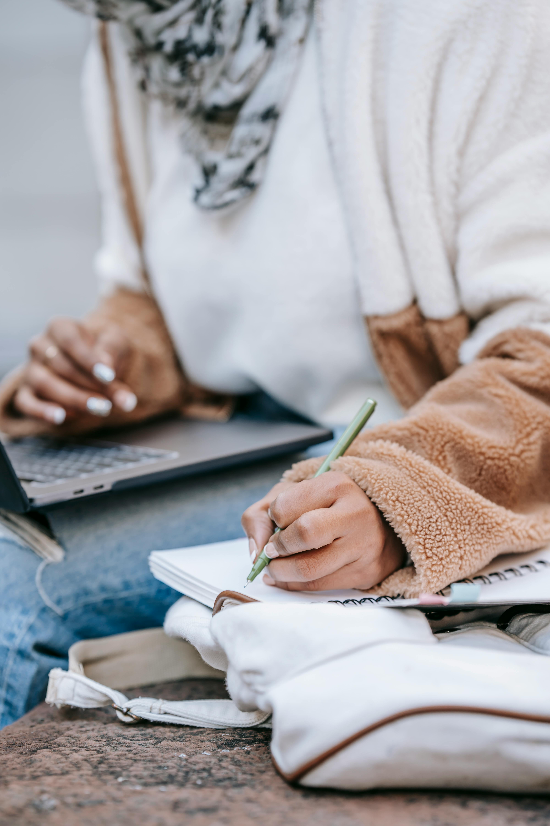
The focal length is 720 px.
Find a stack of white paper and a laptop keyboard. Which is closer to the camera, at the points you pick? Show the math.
Stack of white paper: pixel (225, 575), depth: about 40.3 cm
Laptop keyboard: pixel (75, 459), depth: about 59.4 cm
Depths: 40.3 < 59.4
Closer: stack of white paper
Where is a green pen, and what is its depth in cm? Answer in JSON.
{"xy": [323, 468], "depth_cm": 41.8}
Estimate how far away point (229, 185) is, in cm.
58.9
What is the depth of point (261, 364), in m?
0.627
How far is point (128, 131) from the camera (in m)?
0.747
